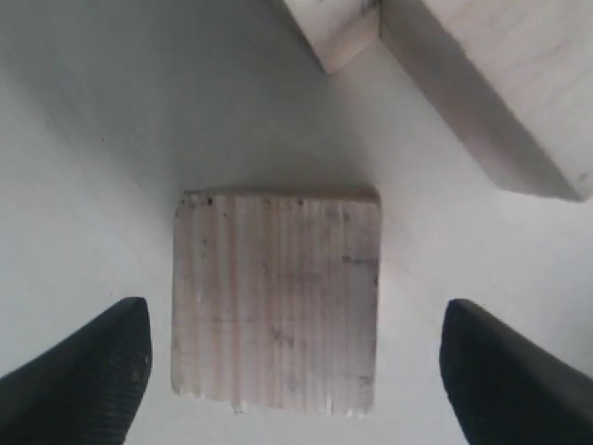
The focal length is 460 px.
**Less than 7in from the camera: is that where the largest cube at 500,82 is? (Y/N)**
Y

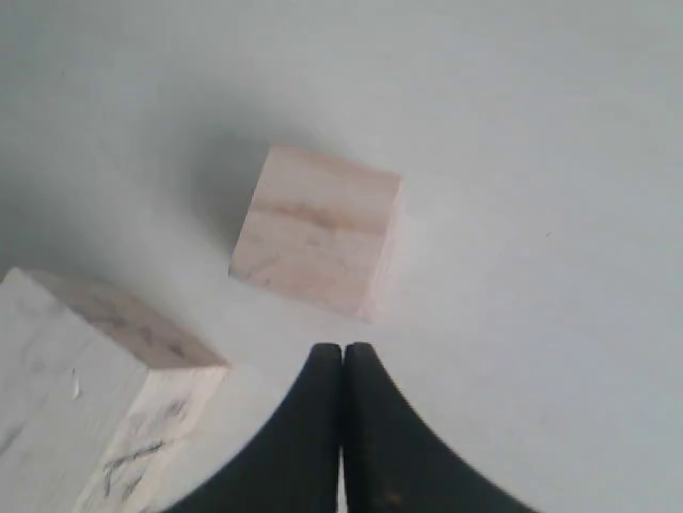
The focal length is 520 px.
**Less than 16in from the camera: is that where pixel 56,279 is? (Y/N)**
Y

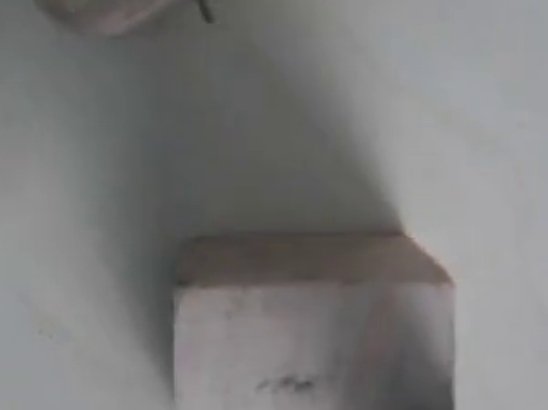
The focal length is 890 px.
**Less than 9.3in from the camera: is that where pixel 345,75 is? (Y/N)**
Y

